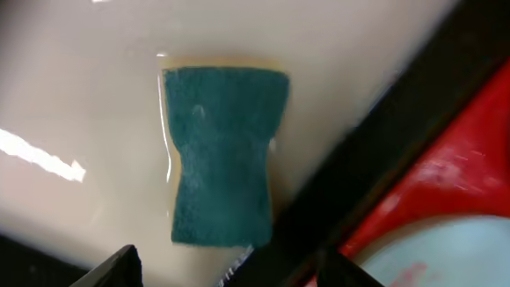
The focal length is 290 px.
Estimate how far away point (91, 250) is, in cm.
16.4
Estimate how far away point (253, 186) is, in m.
0.142
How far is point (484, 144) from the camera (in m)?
0.172
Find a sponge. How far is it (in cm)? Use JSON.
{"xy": [224, 153], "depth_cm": 13.1}
